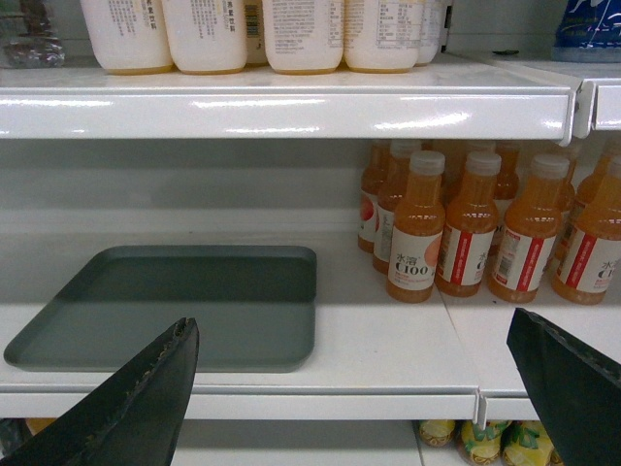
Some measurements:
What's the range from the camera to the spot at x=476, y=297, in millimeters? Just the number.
534
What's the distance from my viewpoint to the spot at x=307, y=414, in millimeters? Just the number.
393
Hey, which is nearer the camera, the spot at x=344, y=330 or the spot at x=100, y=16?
spot at x=100, y=16
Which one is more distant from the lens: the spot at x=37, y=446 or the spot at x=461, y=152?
spot at x=461, y=152
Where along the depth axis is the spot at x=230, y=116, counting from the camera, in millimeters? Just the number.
245
